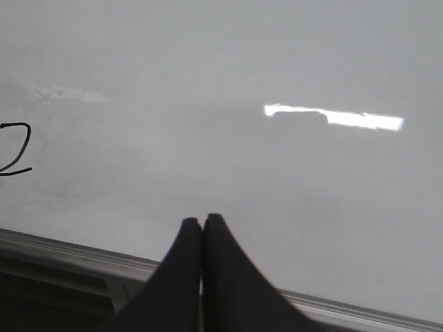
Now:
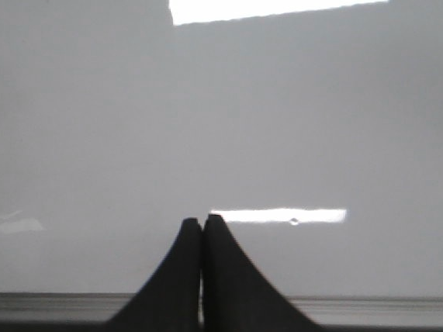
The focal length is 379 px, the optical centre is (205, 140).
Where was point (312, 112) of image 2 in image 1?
[406, 145]
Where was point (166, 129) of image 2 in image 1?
[253, 138]
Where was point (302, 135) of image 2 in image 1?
[390, 166]
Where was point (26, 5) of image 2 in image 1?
out of view
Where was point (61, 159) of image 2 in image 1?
[154, 149]
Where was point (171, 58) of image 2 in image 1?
[267, 66]
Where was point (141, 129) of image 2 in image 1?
[229, 133]
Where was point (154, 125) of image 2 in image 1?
[241, 132]
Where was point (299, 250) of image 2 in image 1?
[363, 268]
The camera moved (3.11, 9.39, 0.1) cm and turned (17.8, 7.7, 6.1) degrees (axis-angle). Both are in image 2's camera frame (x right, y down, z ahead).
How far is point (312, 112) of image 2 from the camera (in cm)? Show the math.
Same point in image 1: (406, 145)
Lens distortion: small
With the camera's turn undone = (406, 145) rotated by (-17.8, -7.7, -6.1) degrees = (357, 244)
Disparity in y = 244 - 112 = 132 px
Pixels from centre = 244 - 140 = 104 px
Depth = (focal length × move down - pixels from centre × move ahead) / disparity = (379 × 9.39 - 104 × 0.1) / 132 = (3558.81 - 10.4) / 132 = 3548.41 / 132 = 26.9 cm
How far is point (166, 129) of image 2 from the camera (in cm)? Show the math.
Same point in image 1: (253, 138)
Lens distortion: small
With the camera's turn undone = (253, 138) rotated by (-17.8, -7.7, -6.1) degrees = (209, 256)
Disparity in y = 256 - 129 = 127 px
Pixels from centre = 256 - 140 = 116 px
Depth = (focal length × move down - pixels from centre × move ahead) / disparity = (379 × 9.39 - 116 × 0.1) / 127 = (3558.81 - 11.6) / 127 = 3547.21 / 127 = 27.9 cm
